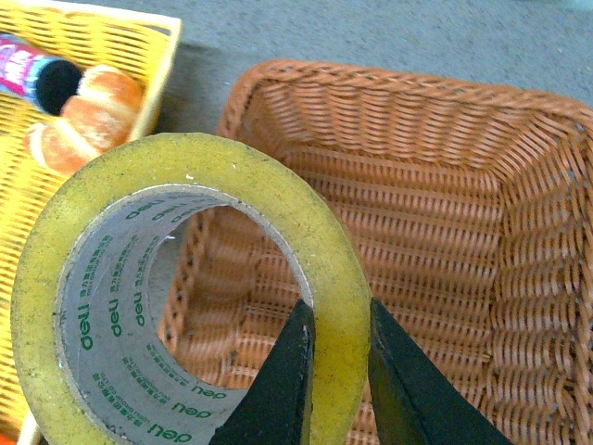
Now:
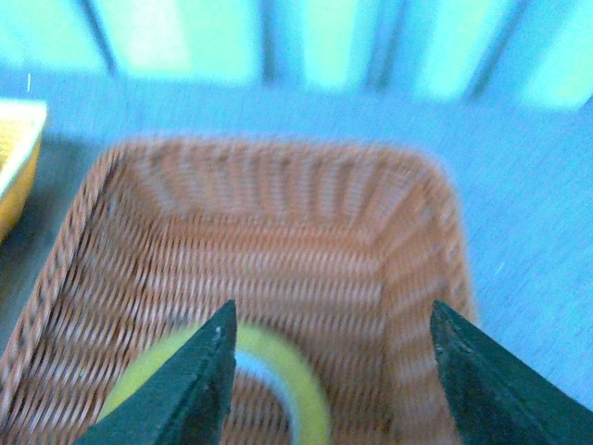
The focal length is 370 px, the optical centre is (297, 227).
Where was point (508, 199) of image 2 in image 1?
out of view
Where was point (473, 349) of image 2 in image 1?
on the gripper
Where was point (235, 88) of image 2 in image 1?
out of view
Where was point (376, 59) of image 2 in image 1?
out of view
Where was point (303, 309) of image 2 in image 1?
[417, 249]
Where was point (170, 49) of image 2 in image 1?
out of view
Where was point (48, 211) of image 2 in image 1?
[175, 120]
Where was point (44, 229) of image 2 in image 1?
hidden
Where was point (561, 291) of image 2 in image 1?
out of view
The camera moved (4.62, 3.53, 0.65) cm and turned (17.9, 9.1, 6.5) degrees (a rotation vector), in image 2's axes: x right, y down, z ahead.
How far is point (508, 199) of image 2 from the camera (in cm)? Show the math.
Match in image 1: out of view, so can't triangulate
Estimated depth ≈ 31.9 cm
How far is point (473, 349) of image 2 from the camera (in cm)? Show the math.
Match in image 1: it moves with the camera, so can't triangulate
Estimated depth ≈ 7.8 cm
